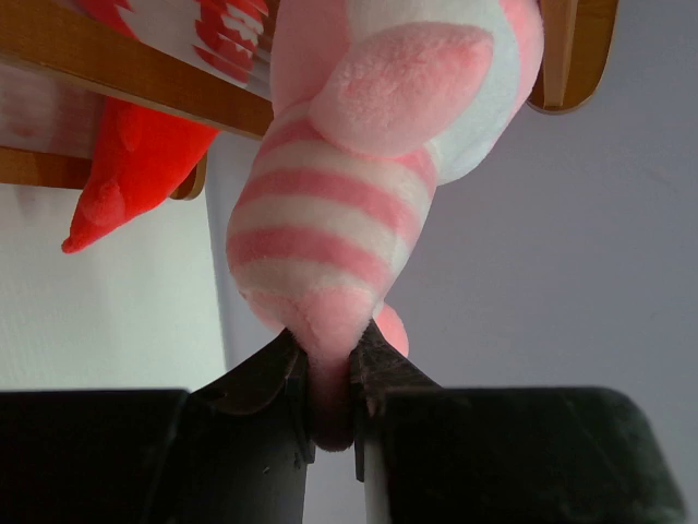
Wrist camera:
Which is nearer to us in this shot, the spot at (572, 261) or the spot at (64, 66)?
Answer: spot at (64, 66)
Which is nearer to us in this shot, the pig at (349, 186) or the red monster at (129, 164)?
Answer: pig
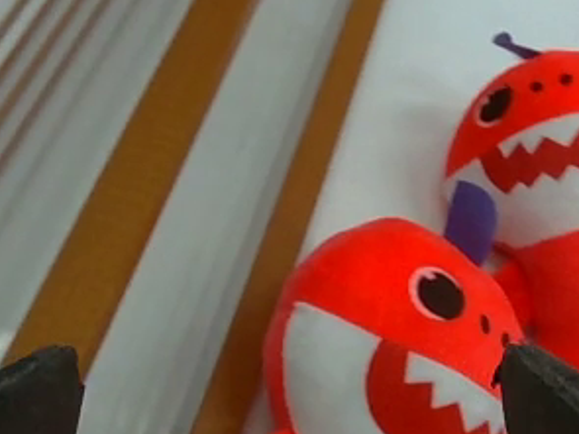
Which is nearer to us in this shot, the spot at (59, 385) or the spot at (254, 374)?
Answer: spot at (59, 385)
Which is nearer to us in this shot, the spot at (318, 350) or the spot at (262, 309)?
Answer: spot at (318, 350)
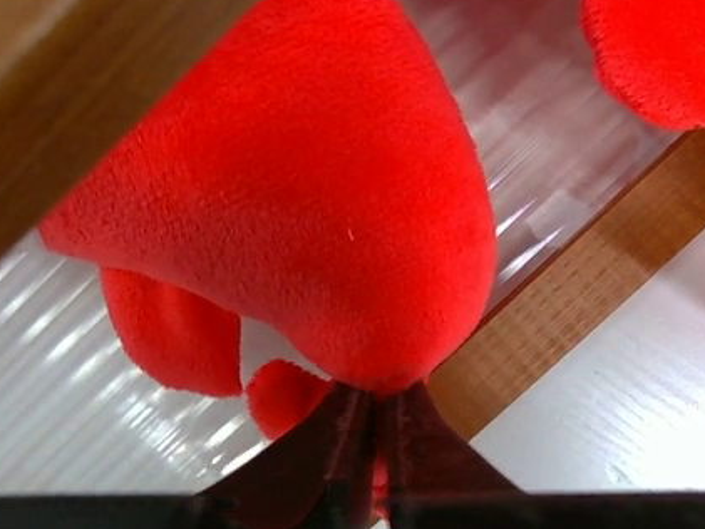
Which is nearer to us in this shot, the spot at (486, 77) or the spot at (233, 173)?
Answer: spot at (233, 173)
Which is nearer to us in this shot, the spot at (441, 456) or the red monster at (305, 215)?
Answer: spot at (441, 456)
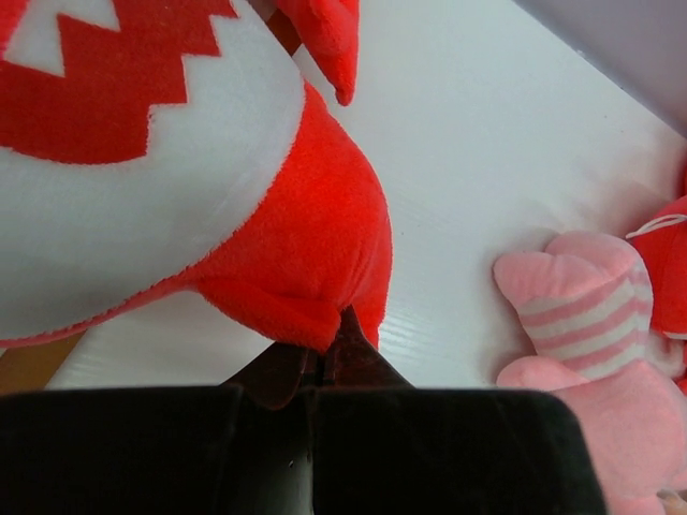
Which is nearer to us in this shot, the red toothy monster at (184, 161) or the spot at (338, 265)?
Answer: red toothy monster at (184, 161)
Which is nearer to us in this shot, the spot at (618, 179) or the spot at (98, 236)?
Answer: spot at (98, 236)
